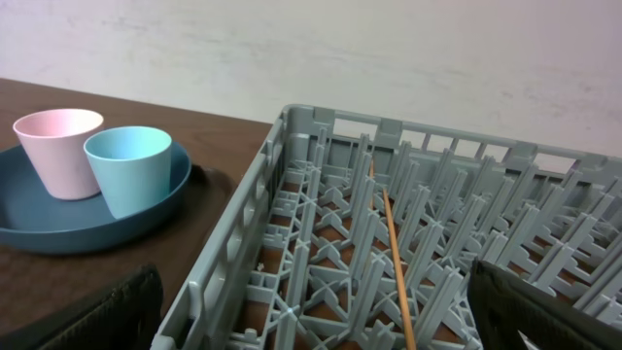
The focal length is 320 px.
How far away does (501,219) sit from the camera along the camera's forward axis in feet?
1.30

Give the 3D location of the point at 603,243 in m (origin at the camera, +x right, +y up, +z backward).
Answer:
(0.373, -0.088, -0.395)

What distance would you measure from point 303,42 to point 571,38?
42.2 cm

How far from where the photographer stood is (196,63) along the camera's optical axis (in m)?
0.58

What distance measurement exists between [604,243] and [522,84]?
272 millimetres

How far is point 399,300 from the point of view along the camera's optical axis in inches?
10.61

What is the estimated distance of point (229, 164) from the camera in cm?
47.0

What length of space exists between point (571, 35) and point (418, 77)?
0.758ft

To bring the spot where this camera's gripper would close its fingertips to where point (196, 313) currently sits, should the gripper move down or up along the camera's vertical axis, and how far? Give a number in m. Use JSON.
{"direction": "down", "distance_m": 0.041}

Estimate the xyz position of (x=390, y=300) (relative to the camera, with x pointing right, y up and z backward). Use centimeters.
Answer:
(6.9, -10.7, -26.4)

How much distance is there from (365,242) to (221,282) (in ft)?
0.43

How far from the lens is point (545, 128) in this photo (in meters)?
0.55

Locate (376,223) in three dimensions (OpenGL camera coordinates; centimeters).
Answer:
(5.8, -4.2, -26.5)

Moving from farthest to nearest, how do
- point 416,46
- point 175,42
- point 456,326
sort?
point 175,42 → point 416,46 → point 456,326

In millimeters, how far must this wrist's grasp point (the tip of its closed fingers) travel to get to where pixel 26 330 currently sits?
64

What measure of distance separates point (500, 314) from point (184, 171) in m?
0.33

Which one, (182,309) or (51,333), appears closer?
(51,333)

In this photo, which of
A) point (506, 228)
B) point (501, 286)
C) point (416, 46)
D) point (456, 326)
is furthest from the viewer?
point (416, 46)

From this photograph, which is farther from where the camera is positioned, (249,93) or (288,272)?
(249,93)

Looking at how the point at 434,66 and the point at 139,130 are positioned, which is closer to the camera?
the point at 139,130

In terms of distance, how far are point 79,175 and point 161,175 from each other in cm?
9.6

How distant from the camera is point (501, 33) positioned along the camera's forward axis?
494 mm

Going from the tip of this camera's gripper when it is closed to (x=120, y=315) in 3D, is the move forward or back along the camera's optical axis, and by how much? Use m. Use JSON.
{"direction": "back", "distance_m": 0.019}

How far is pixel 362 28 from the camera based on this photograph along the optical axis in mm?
517

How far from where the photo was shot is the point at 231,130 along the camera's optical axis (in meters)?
0.57

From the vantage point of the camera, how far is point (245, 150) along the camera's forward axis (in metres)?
0.51

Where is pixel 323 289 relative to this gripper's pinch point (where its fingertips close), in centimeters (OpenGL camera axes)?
(1.3, -6.4, -17.4)
